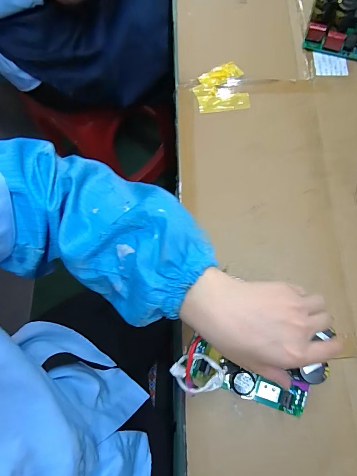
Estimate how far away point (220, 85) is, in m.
0.46
